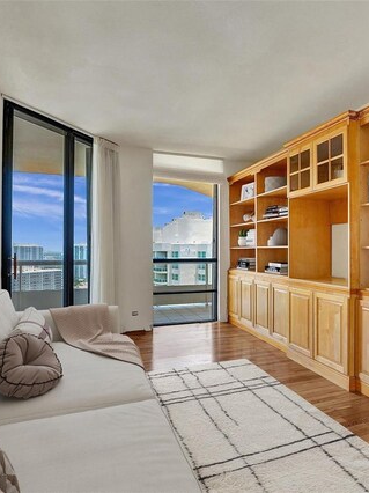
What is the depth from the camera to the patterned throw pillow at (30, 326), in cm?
216.0
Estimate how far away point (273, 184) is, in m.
4.297
